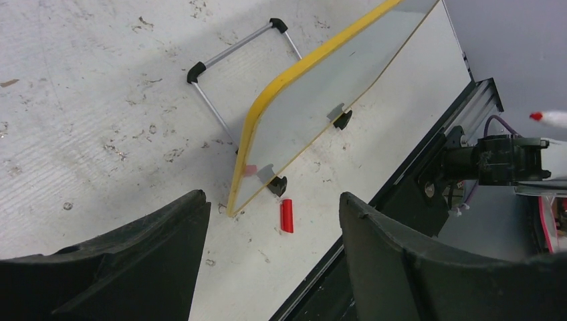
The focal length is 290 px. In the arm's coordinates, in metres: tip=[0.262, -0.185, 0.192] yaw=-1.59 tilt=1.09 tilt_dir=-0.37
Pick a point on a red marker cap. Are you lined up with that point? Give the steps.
Red marker cap: pixel (286, 207)
Where the gripper would land if lowered straight down: (182, 193)
Offset right in the picture ≈ 0.125 m
Offset up in the picture ≈ -0.017 m
Picture right, in the arm's axes = (cos(yaw), sin(yaw)) = (cos(-1.59), sin(-1.59)) = (-0.019, -1.000)
Picture up, in the arm's axes = (-sin(yaw), cos(yaw)) = (1.000, -0.019)
Move = offset right × picture right + offset up × picture up = 0.125 × (-0.019, -1.000) + (-0.017) × (1.000, -0.019) = (-0.019, -0.125) m
New position = tip + move = (0.262, -0.185) + (-0.019, -0.125) = (0.243, -0.310) m
Distance to move = √((-0.019)² + (-0.125)²) = 0.126 m
Lined up (within 0.02 m)? 0.126 ≥ 0.02, so no
